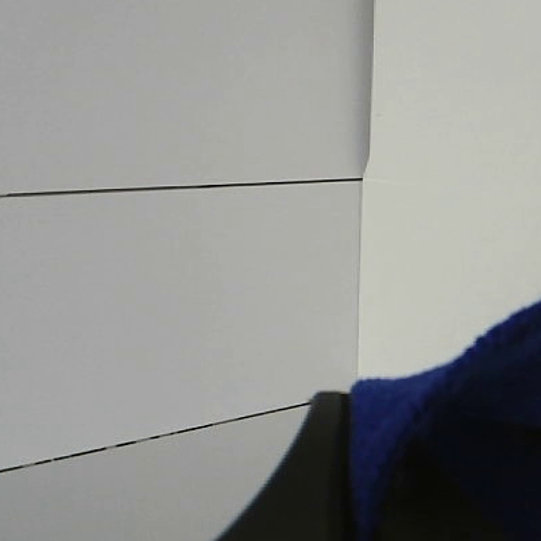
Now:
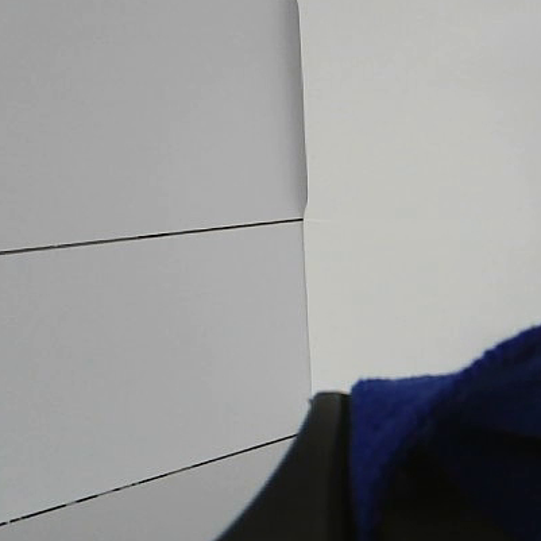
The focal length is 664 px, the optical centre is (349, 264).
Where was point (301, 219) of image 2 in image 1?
[360, 178]
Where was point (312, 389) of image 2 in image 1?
[357, 356]
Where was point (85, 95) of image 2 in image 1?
[153, 37]
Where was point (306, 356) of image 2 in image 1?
[357, 319]
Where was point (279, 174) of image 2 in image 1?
[342, 131]
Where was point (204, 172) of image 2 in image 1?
[266, 123]
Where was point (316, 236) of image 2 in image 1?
[376, 196]
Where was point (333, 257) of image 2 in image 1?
[392, 218]
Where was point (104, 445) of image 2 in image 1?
[154, 390]
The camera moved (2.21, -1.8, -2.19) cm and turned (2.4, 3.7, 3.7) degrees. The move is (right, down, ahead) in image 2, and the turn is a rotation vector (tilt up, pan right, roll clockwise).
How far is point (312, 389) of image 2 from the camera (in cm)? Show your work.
Match in image 1: (357, 356)
Lens distortion: small
With the camera's turn undone = (357, 356) rotated by (-2.4, -3.7, -3.7) degrees = (321, 385)
Parallax in x = 321 - 312 = 9 px, too small to triangulate
Depth ≈ 126.4 cm
